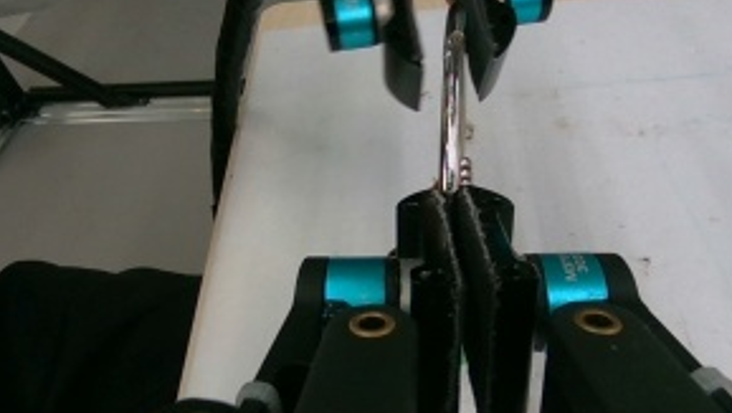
Estimate depth: the spot at (649, 125). Give it in cm. Tell me briefly.

39.8 cm, roughly.

Now determine: the spot at (710, 155) or the spot at (426, 59), which is farther from the camera? Tell me briefly.

I'd go with the spot at (426, 59).

How much farther from the camera is the spot at (176, 234) than the spot at (41, 345) (cm)? Tell me briefly.

It's 78.5 cm deeper.

